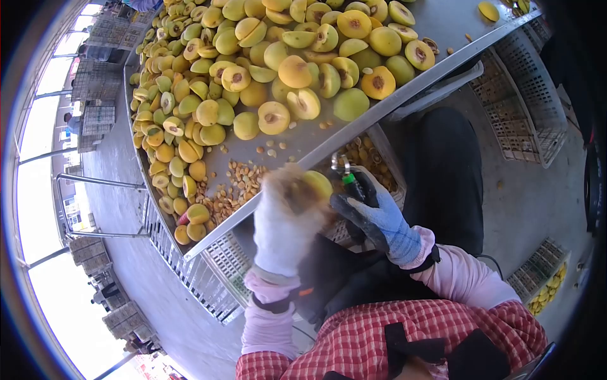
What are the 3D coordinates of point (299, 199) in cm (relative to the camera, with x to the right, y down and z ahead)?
(-0.7, 1.6, 27.7)

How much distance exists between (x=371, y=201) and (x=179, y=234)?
1.707ft

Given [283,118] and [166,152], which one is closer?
[283,118]

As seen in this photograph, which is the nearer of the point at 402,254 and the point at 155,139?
the point at 402,254

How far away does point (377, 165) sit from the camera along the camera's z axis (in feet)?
2.250

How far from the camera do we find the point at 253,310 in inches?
10.11

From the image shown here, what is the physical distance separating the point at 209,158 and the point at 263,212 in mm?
289

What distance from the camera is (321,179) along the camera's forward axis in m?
0.256

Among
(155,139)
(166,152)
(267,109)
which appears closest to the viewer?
(267,109)

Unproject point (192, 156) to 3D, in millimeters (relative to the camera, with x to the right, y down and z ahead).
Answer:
(-275, -79, 420)

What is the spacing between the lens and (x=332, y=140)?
29.3 centimetres

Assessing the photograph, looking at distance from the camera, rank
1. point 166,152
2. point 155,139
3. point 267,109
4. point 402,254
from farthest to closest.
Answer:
point 166,152
point 155,139
point 267,109
point 402,254

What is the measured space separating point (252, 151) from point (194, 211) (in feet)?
0.699

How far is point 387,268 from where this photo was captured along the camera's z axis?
323 mm

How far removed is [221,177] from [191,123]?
0.152 metres

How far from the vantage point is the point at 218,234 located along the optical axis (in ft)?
1.325

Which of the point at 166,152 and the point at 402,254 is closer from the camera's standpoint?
the point at 402,254

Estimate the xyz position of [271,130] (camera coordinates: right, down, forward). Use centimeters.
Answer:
(-6.1, -10.8, 34.9)

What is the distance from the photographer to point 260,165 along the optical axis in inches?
15.59

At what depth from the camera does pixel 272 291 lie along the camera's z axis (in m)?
0.239

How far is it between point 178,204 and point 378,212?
53.4 centimetres

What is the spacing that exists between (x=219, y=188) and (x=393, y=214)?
385mm

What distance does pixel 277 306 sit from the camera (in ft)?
0.860
